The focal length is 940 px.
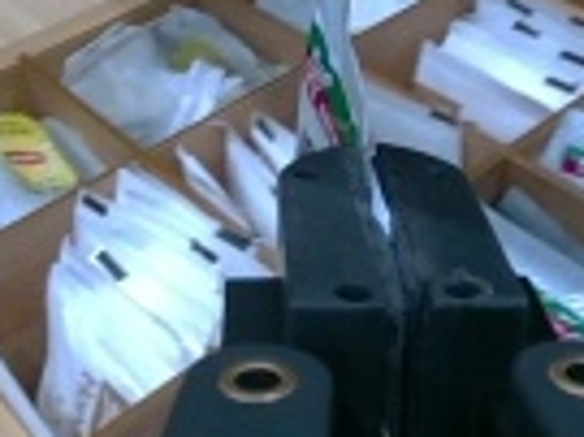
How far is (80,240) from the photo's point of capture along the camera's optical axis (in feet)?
0.795

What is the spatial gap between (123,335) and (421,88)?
12.6 centimetres

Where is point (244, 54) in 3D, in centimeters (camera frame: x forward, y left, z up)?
(28.9, 1.5, 5.1)

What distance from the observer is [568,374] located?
0.072 meters

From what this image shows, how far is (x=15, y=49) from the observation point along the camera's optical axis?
29.8cm

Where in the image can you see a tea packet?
[322, 71]

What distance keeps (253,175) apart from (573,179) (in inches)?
3.33

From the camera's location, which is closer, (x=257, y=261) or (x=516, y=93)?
(x=257, y=261)

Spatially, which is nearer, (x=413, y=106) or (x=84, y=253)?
(x=84, y=253)

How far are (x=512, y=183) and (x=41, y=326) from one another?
13.3 centimetres

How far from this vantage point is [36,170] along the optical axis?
27.2 centimetres

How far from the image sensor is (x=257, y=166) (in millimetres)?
258

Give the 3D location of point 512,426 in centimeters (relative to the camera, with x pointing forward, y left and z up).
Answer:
(7.2, -1.6, -1.5)

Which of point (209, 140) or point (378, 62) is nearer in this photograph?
point (209, 140)

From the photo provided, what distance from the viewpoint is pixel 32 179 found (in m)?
0.266

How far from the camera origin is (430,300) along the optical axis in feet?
0.254

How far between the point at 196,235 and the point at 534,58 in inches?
5.25

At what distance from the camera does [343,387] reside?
0.257 feet
